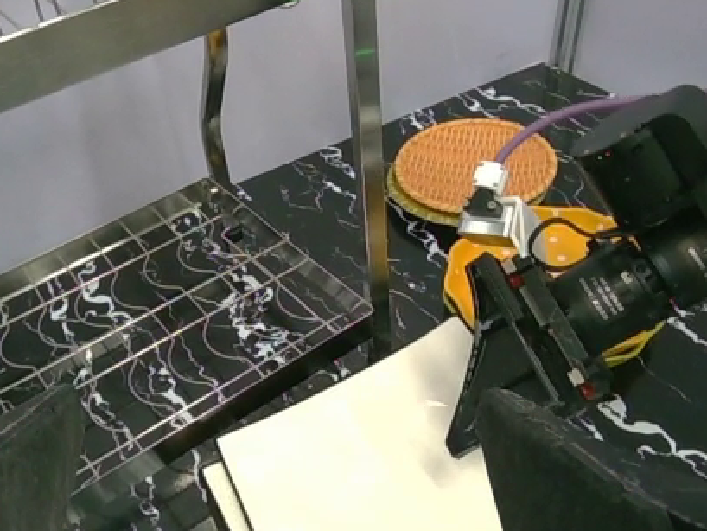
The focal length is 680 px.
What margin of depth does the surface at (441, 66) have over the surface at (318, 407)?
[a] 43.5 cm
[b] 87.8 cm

a

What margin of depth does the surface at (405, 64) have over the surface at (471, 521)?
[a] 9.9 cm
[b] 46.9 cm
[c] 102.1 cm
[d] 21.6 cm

b

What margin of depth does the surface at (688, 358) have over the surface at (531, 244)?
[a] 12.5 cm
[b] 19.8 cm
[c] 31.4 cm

a

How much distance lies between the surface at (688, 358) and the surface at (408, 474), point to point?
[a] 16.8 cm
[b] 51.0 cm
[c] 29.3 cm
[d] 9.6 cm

c

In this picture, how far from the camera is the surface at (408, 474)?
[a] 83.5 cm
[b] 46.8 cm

b

